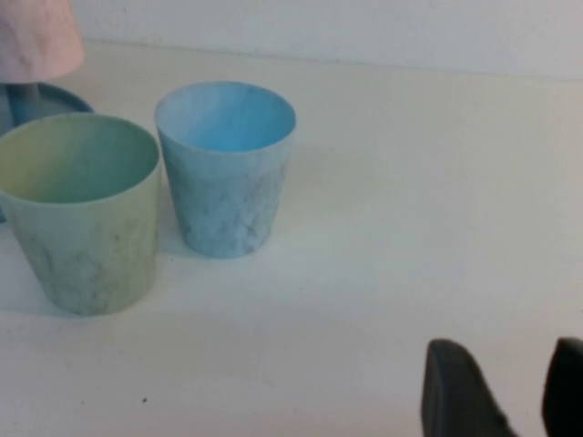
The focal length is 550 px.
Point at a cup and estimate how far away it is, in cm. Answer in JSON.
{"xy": [76, 214], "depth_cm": 25.0}
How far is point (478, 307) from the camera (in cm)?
34.7
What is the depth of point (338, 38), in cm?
57.3
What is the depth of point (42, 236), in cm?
25.7
